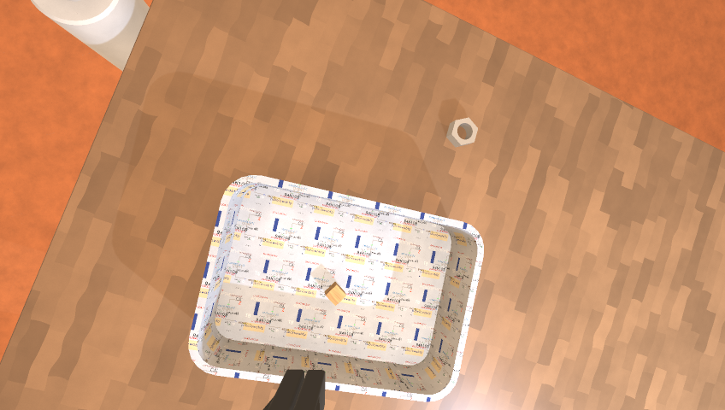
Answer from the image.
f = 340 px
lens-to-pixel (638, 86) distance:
1.427 m
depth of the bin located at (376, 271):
0.422 m
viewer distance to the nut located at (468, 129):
0.436 m
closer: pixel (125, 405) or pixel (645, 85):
pixel (125, 405)
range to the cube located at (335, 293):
0.395 m
